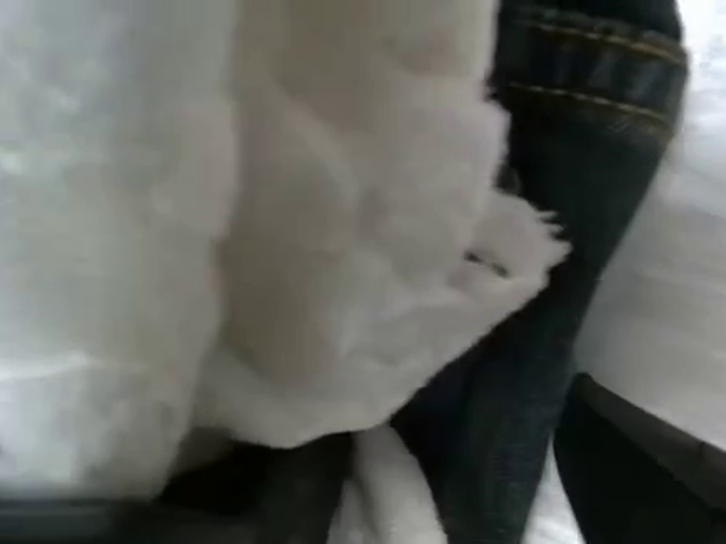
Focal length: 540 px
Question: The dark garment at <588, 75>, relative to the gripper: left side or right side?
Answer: right

